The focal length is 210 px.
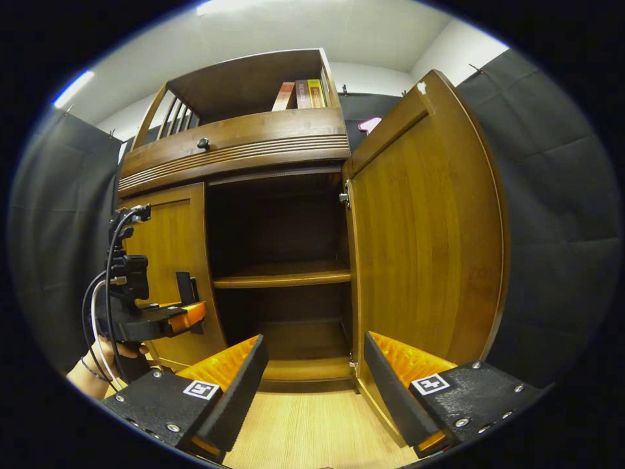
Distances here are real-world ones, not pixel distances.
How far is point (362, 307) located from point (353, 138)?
84.1 centimetres

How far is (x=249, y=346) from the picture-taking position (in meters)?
0.123

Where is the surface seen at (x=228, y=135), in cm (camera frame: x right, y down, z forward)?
(-16.8, -22.9, 35.1)

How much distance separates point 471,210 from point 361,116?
1.043 metres

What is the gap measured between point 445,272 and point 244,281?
333 mm

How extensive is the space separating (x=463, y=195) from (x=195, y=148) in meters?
0.450

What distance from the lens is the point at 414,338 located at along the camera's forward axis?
0.539 ft

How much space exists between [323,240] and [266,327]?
16.71 inches

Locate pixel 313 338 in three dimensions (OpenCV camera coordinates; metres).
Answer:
(0.005, 0.385, 0.604)

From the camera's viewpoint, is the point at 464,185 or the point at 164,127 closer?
the point at 464,185

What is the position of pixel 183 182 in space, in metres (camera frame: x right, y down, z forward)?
(-0.256, -0.121, 0.347)

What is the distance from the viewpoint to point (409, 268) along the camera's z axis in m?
0.184

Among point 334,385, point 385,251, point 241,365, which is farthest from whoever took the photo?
point 334,385

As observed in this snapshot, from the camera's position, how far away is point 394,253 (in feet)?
0.702

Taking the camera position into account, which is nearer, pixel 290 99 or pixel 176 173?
pixel 176 173

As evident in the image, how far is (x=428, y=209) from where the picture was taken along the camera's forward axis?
0.480ft

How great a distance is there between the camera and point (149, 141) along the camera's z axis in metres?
0.820

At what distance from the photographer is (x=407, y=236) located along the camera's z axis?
18.6cm

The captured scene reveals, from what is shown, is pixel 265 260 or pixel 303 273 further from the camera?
pixel 265 260

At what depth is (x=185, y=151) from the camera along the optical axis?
347 millimetres

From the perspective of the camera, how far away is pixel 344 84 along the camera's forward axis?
3.189 ft

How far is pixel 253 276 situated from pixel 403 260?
0.314 m

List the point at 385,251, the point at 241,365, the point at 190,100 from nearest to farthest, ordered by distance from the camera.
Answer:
the point at 241,365
the point at 385,251
the point at 190,100
